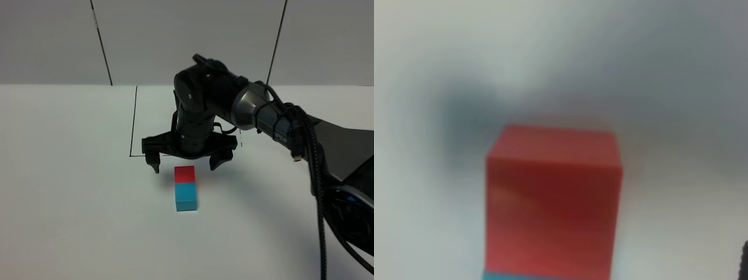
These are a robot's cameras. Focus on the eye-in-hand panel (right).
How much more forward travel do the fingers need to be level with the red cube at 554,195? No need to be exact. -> 3 cm
